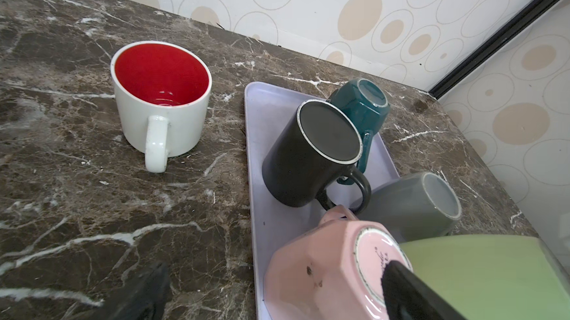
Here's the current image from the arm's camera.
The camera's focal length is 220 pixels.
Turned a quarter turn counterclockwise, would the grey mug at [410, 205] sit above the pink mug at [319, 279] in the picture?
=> Yes
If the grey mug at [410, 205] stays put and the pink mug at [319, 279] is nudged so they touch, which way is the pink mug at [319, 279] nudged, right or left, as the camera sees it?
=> Right
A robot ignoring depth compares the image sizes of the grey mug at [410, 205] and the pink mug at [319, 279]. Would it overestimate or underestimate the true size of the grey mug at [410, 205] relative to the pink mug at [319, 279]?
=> Underestimate
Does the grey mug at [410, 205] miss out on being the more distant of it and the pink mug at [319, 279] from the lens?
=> No
